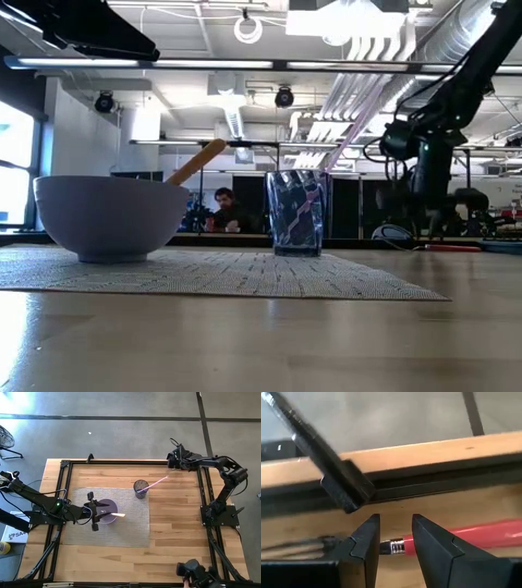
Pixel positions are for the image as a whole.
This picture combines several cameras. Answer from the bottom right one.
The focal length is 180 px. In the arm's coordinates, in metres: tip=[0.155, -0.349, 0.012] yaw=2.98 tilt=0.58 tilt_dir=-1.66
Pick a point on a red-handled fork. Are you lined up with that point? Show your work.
Red-handled fork: pixel (487, 534)
Spot straight below the gripper: (396, 521)
Offset right in the picture ≈ 0.062 m
Offset up in the picture ≈ -0.009 m
Picture right, in the arm's axes = (cos(yaw), sin(yaw)) = (cos(2.98), sin(2.98)) = (-0.987, 0.161)
Picture up, in the arm's axes = (-sin(yaw), cos(yaw)) = (-0.161, -0.987)
Move = offset right * picture right + offset up * picture up = 0.062 * (-0.987, 0.161) + (-0.009) * (-0.161, -0.987) = (-0.060, 0.019) m
Goal = tip + move = (0.155, -0.349) + (-0.060, 0.019) = (0.095, -0.330) m
Distance to move = sqrt((-0.060)^2 + 0.019^2) = 0.063 m
Lined up (within 0.02 m)? 0.063 >= 0.02, so no
